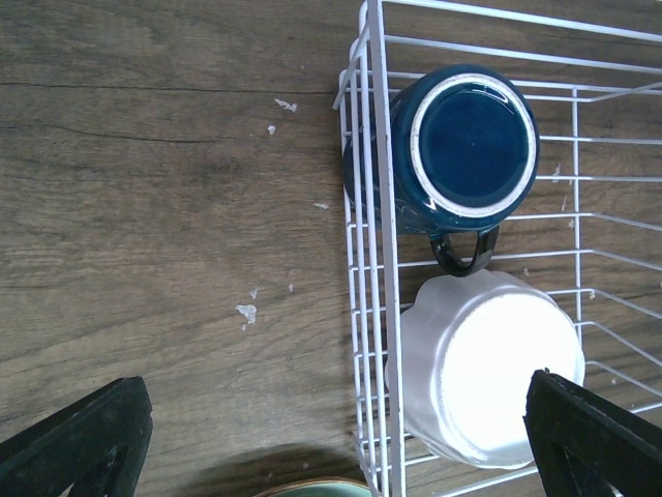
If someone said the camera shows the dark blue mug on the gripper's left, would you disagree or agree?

disagree

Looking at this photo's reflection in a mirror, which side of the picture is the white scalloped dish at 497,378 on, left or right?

left

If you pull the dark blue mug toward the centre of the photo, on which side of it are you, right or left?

left

